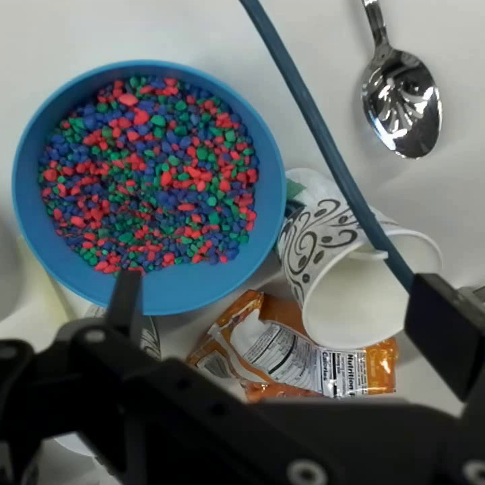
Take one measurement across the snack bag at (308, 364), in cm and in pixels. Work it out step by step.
Real span ≈ 14.5 cm
Edge pixels: (210, 328), (383, 393)
Apparent span = √((383 − 210)² + (393 − 328)²) = 185 px
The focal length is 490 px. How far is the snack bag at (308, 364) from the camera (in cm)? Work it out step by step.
Depth = focal length × real span ÷ apparent span = 490 × 14.5 ÷ 185 = 38.4 cm
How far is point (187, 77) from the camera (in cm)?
29.2
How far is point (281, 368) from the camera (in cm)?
37.9
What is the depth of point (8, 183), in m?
0.38
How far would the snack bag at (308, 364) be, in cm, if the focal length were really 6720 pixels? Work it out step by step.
Depth = focal length × real span ÷ apparent span = 6720 × 14.5 ÷ 185 = 526.7 cm
